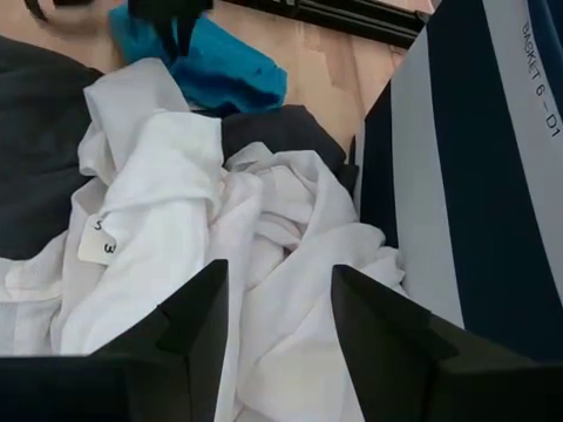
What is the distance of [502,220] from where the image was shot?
9.21 inches

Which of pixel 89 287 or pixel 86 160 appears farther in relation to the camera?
pixel 86 160

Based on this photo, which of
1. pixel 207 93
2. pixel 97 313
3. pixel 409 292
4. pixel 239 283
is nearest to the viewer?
pixel 97 313

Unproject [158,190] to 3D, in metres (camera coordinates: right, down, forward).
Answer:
(-0.078, -0.013, 0.233)

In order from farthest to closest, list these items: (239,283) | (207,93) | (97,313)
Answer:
(207,93) → (239,283) → (97,313)

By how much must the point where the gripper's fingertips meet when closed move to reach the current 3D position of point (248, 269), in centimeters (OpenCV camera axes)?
(-2.3, 2.0, 14.5)

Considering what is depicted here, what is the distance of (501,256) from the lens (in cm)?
22.9

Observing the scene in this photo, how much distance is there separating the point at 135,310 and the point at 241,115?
0.23 m

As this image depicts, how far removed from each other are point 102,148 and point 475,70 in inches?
10.93

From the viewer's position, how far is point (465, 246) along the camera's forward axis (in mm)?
259

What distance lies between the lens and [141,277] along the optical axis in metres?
0.22

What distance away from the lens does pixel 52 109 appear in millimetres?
298

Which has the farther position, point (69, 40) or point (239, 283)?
point (69, 40)

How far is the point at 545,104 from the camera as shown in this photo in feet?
0.72

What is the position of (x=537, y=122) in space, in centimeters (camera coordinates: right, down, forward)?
(14.0, -4.9, 22.2)

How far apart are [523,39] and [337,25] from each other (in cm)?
39.3

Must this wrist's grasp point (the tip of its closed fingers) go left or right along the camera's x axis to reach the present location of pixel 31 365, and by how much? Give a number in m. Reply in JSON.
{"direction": "left", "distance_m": 0.023}

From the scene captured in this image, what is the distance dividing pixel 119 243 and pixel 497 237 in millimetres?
228

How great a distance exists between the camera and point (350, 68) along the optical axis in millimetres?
567

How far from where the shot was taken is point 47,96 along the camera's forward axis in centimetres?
30.0

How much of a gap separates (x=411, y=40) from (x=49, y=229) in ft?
1.99

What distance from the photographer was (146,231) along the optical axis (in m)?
0.23

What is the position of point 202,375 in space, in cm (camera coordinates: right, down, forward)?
(-1.4, 3.0, 6.7)

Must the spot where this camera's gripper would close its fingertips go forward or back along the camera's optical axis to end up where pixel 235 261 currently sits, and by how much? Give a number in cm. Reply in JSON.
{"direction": "forward", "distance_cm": 13.7}

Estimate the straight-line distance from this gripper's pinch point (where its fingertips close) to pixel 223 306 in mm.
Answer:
27

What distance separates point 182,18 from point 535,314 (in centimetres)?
33.7

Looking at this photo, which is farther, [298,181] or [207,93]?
[207,93]
